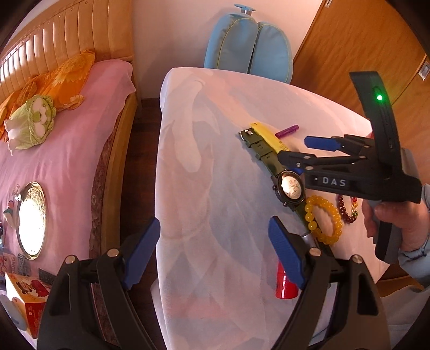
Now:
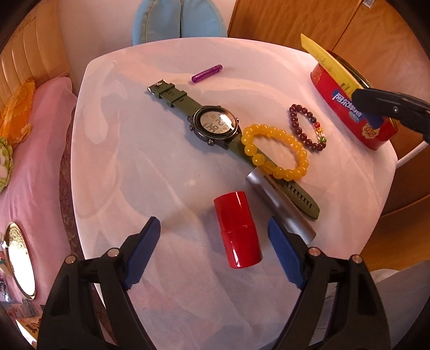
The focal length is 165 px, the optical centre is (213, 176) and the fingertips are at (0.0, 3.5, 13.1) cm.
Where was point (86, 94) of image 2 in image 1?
[174, 110]
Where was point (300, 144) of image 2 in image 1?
[340, 216]
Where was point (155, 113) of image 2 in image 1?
[244, 161]
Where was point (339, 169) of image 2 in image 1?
[359, 239]
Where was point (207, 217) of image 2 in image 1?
[269, 260]
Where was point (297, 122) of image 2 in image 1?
[342, 196]
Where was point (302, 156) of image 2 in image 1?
[338, 227]
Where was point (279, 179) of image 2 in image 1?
[320, 242]
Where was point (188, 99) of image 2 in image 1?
[273, 157]
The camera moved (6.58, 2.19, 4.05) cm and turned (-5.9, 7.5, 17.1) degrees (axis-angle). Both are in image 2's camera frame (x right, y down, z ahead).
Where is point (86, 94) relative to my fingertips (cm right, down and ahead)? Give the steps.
In image 1: (174, 110)
Lens distortion: too large to triangulate
Estimated depth ≈ 16.0 cm
Right of the camera ≈ -18.1 cm
Down from the camera ≈ -11.6 cm
From the fingertips = (right, down, depth) - fingertips = (-18.1, -11.6, 16.0) - (0.0, 3.5, 13.1) = (-18.1, -15.1, 2.9) cm
If I closed now, would that point be between the fingertips? no
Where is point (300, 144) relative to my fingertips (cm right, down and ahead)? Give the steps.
In image 1: (340, 216)
Lens distortion: too large to triangulate
Estimated depth ≈ 16.8 cm
Right of the camera ≈ 10.0 cm
Down from the camera ≈ -3.7 cm
From the fingertips = (right, down, depth) - fingertips = (10.0, -3.7, 16.8) - (0.0, 3.5, 13.1) = (10.0, -7.2, 3.7) cm
If I closed now, would that point be between the fingertips? no
